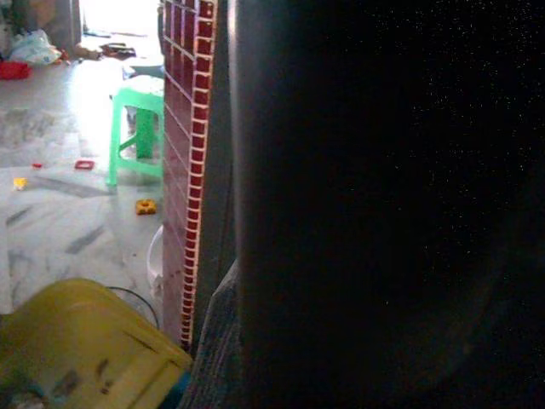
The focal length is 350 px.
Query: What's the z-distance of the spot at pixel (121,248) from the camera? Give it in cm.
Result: 110.3 centimeters.
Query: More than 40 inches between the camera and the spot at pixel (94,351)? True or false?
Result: False.
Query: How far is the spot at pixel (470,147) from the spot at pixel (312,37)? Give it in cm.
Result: 2.8 centimeters.
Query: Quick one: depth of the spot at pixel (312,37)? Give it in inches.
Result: 1.8 inches.
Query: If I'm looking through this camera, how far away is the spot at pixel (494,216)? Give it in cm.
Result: 5.5 centimeters.
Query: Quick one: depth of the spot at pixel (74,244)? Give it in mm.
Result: 1086 millimeters.
